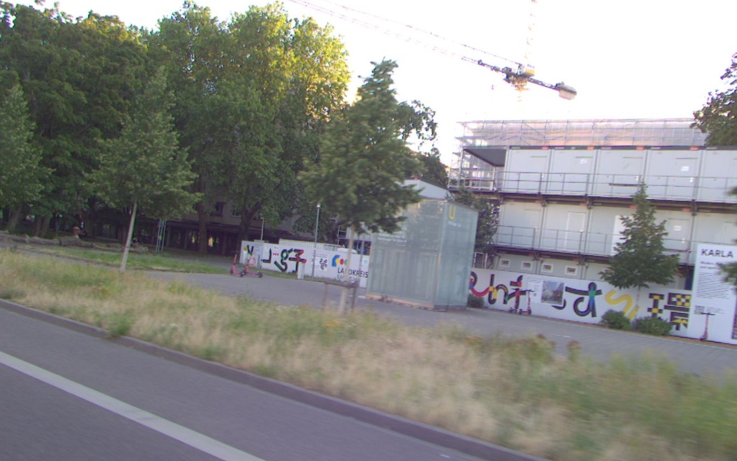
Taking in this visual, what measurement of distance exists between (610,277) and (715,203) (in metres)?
5.81

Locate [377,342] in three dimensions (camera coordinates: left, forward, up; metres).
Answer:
(-0.16, 9.20, -1.77)

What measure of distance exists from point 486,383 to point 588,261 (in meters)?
23.4

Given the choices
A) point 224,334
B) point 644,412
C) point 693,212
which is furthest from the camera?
point 693,212

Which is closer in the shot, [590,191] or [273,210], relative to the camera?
[590,191]

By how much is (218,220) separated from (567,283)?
5895cm

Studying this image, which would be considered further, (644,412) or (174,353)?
(174,353)

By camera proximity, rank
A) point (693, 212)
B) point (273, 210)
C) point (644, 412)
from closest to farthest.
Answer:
point (644, 412)
point (693, 212)
point (273, 210)

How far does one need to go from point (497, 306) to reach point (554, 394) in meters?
24.1

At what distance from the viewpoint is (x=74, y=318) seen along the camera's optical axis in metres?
10.0

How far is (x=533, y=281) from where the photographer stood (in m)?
28.8

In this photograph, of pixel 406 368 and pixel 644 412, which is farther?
pixel 406 368

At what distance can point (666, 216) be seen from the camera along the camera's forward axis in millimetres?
26766

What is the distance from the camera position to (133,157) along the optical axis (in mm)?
17919

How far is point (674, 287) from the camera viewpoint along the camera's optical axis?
85.8 feet

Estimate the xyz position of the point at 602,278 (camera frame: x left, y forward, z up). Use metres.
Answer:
(-10.48, 24.79, -2.03)

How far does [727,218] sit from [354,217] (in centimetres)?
2108

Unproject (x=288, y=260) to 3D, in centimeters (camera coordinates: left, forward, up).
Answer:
(563, 4120, -214)

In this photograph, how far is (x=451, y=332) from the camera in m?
12.1

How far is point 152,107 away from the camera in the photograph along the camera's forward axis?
18.7 meters

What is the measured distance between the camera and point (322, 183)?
1235 cm

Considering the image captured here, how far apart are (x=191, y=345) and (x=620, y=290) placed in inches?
879

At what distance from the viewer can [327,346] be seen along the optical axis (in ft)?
27.5
